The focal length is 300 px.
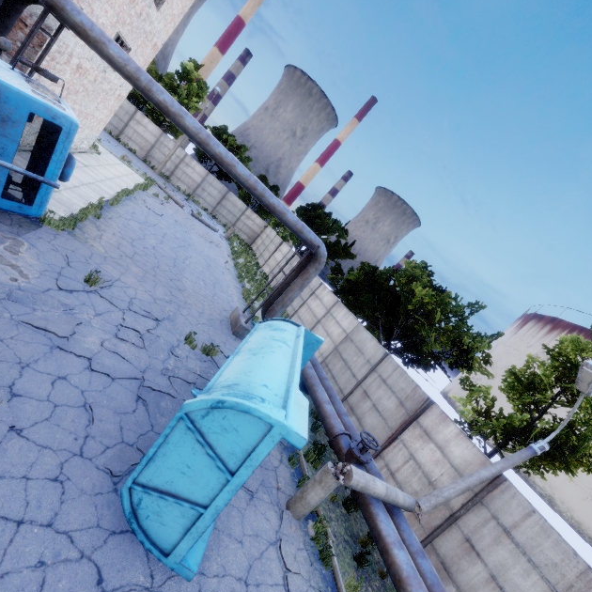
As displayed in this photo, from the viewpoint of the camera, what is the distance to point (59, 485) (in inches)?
165

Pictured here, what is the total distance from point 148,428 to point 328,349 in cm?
1161

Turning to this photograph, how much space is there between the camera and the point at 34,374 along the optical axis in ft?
16.9

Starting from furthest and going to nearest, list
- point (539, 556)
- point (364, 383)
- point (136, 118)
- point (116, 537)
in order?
point (136, 118) > point (364, 383) > point (539, 556) > point (116, 537)

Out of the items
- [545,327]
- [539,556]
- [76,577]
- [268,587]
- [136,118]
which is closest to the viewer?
[76,577]

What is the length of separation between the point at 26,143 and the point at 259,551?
16.6 m

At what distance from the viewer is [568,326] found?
6417 centimetres

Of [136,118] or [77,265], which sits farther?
[136,118]

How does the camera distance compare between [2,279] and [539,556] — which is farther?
[539,556]

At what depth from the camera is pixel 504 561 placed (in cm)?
741

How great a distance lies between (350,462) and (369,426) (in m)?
3.93

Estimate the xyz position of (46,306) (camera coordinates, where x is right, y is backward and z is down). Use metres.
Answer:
(-5.45, -6.55, 0.23)

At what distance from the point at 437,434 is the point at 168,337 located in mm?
9278

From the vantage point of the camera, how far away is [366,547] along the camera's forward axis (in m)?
7.77

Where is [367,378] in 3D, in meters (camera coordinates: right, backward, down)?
(3.20, -13.39, 3.65)

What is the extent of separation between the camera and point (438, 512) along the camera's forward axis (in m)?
8.90

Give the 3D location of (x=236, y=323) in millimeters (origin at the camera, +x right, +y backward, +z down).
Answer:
(-2561, -12915, 1183)

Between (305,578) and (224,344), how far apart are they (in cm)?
721

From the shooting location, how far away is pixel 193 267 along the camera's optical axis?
15913 millimetres

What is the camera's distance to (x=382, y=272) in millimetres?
17342

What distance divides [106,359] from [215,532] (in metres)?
4.08

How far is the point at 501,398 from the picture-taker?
2565 inches

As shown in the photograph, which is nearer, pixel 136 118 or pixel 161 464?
pixel 161 464
